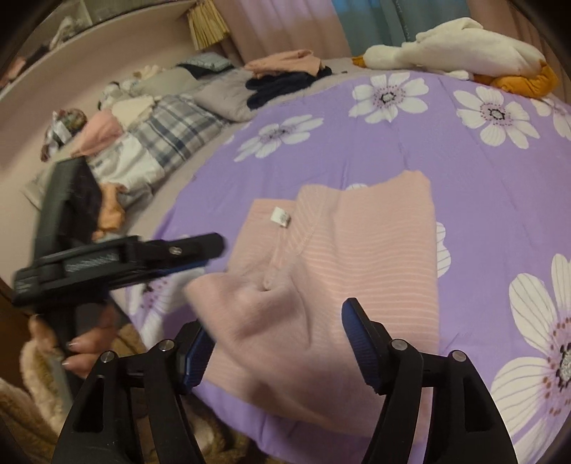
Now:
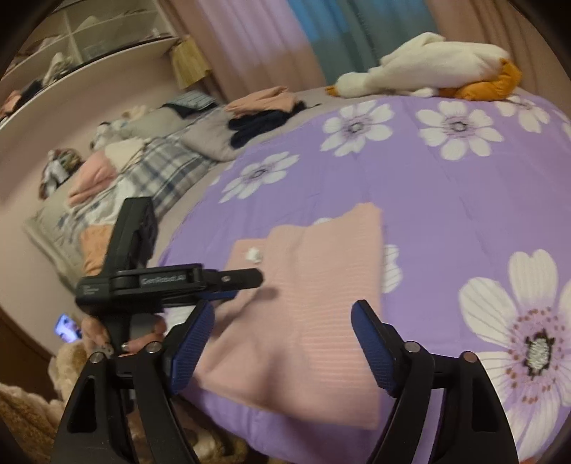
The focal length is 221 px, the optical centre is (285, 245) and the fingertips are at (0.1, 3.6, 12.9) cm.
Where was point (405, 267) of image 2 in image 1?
[453, 250]
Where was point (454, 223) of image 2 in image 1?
[499, 211]
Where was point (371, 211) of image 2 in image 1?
[420, 180]
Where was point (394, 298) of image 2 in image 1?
[446, 284]
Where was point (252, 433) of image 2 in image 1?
[264, 438]
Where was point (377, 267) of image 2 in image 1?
[432, 246]
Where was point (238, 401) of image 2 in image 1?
[250, 399]
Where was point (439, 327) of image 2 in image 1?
[490, 324]
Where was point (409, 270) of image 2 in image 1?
[458, 254]
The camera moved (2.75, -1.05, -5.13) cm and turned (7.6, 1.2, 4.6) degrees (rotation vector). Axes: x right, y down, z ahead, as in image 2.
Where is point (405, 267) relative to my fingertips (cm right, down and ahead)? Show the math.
Same point in image 1: (453, 250)
Lens distortion: too large to triangulate
Estimated depth ≈ 22.5 cm
Right of the camera ≈ 13.9 cm
Down from the camera ≈ 2.5 cm
Offset = (right, down, depth) - fingertips = (13.9, 2.5, 22.5) - (0.1, 3.6, 12.9) = (13.8, -1.1, 9.6) cm
Would the fingertips close on that exact spot? no
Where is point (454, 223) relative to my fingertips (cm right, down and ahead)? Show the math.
Same point in image 1: (499, 211)
Lens distortion: too large to triangulate
Estimated depth ≈ 23.2 cm
Right of the camera ≈ 22.9 cm
Down from the camera ≈ -2.9 cm
Offset = (right, down, depth) - fingertips = (22.9, -2.9, 23.2) - (0.1, 3.6, 12.9) = (22.8, -6.5, 10.3) cm
Would the fingertips close on that exact spot? no
